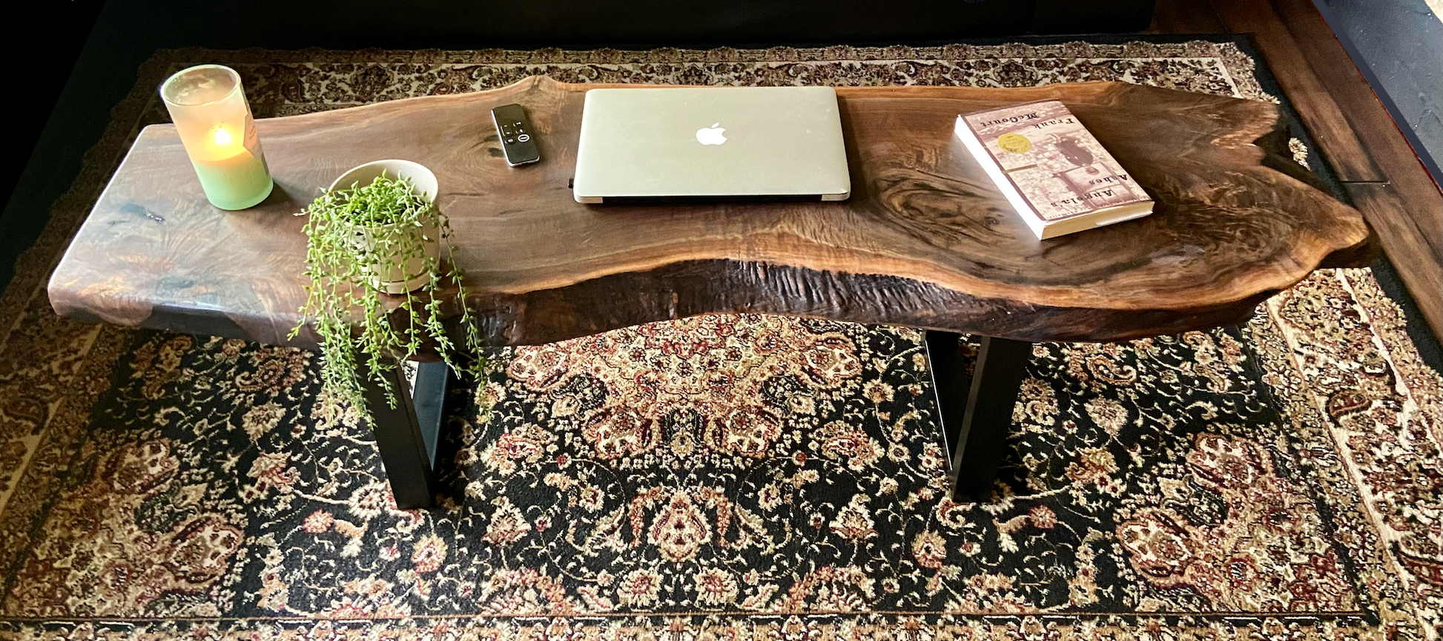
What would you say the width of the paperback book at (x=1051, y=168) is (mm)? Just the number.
128

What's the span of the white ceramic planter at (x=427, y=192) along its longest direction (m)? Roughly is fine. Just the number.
0.14

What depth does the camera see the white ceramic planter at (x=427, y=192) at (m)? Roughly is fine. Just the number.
1.33

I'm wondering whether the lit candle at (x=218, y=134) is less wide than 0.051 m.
No.

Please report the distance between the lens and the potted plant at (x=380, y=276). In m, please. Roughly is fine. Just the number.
1.26

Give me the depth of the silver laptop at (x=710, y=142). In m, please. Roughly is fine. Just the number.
1.49

